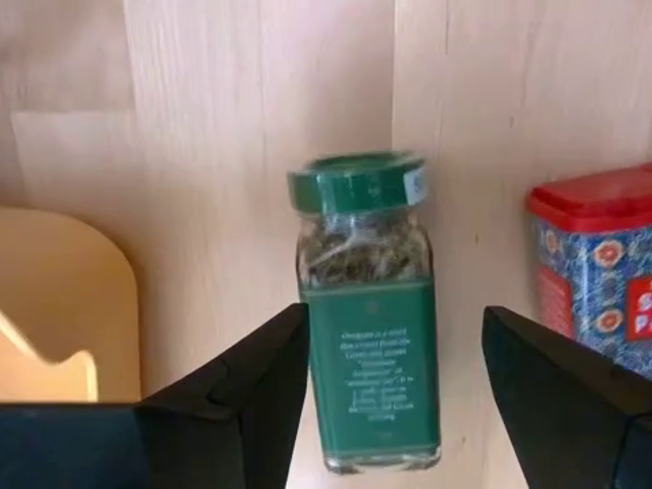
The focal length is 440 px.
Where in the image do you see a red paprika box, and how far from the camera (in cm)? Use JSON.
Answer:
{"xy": [647, 277], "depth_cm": 12.9}

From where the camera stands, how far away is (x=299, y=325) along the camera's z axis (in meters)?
0.093

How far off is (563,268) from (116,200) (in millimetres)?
170

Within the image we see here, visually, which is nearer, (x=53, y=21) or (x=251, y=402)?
(x=251, y=402)

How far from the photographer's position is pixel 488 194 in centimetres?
17.3

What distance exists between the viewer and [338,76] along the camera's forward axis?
16.4cm

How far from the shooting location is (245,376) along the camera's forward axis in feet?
0.225

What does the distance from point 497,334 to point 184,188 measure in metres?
0.134

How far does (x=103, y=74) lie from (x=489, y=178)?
0.501ft

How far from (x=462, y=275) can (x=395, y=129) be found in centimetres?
6.6

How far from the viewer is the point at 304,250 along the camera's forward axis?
0.133 m

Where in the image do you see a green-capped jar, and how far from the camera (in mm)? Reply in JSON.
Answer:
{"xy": [367, 319], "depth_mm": 129}

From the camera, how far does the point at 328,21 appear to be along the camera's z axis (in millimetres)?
159

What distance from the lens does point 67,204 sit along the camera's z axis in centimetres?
18.3

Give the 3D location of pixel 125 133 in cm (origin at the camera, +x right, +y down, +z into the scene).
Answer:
(-7.8, -4.3, 17.4)

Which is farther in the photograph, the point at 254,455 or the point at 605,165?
the point at 605,165

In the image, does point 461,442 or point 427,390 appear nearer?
point 427,390

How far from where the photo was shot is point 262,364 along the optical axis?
0.073 metres

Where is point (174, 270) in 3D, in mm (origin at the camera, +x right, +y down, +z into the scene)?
(-64, 11, 189)
